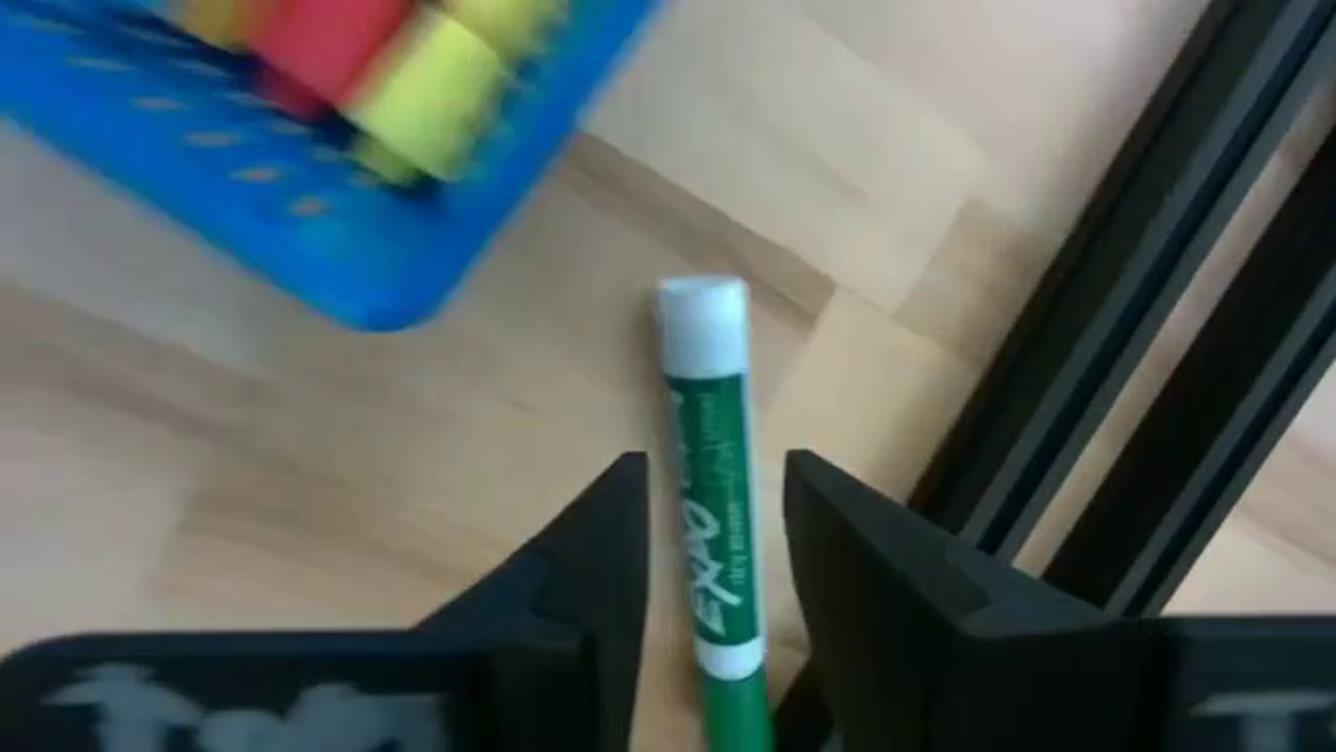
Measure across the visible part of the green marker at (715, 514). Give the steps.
True size ≈ 1.7 cm
Edge pixels: (683, 517), (754, 512)
Size in pixels = √((754 − 683)² + (517 − 512)²) = 71 px
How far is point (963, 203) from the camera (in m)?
0.16
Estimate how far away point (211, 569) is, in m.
0.15
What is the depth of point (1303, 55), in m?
0.16
